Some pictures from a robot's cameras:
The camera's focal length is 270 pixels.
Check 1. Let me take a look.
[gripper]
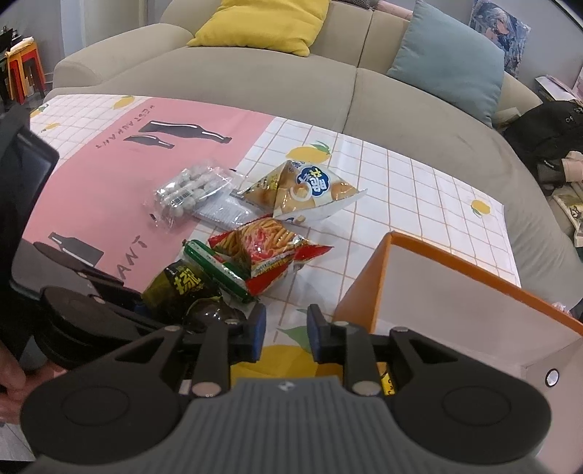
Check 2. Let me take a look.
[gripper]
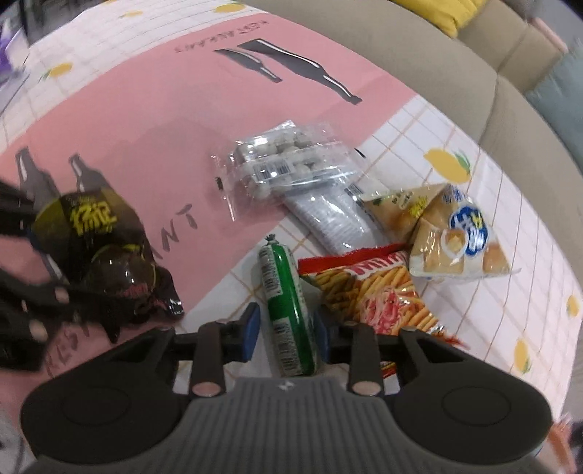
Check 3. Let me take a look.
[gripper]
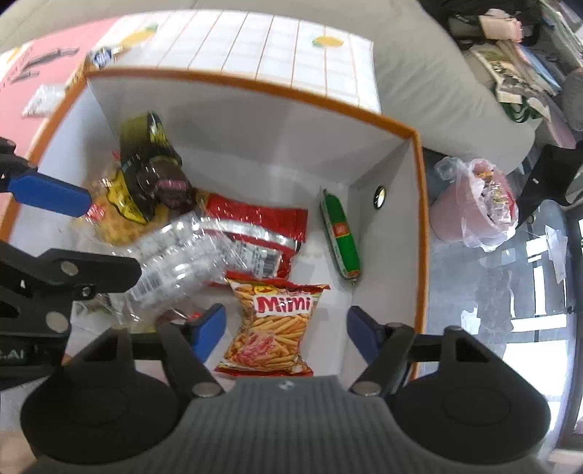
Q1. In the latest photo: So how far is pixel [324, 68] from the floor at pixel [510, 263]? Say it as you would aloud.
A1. One hundred seven centimetres.

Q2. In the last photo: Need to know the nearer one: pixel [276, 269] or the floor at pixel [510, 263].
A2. Pixel [276, 269].

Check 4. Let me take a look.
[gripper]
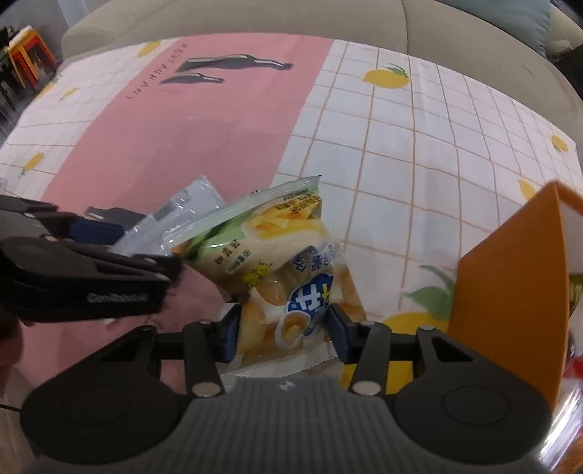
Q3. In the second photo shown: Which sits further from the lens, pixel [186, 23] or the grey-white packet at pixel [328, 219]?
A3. Pixel [186, 23].

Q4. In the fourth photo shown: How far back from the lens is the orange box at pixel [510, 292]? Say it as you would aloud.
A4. Eleven centimetres.

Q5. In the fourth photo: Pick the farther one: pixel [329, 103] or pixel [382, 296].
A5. Pixel [329, 103].

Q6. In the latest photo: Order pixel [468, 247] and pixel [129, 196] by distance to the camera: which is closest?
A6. Pixel [468, 247].

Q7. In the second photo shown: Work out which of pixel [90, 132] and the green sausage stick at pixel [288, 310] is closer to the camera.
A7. The green sausage stick at pixel [288, 310].

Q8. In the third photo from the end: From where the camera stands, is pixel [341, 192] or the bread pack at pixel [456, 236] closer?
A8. The bread pack at pixel [456, 236].

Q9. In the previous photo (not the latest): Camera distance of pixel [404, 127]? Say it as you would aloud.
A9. Eighteen centimetres.

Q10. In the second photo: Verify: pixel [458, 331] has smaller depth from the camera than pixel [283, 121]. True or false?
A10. True.

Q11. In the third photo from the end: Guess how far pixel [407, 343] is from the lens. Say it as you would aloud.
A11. Eight centimetres.

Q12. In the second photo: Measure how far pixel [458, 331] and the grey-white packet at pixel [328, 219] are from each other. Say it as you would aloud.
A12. Fourteen centimetres.

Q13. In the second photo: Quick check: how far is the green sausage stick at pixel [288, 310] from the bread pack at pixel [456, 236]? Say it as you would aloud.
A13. Twelve centimetres.

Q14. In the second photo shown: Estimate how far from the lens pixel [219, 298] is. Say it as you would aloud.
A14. Seventeen centimetres.

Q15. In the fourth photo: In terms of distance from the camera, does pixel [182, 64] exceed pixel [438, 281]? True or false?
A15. True.

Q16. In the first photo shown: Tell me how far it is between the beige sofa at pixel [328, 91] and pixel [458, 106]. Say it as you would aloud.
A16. Fifty-five centimetres.

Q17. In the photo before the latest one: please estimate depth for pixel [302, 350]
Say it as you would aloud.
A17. Twenty-four centimetres.

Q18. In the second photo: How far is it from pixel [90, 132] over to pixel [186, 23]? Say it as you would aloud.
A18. Twenty-five centimetres.

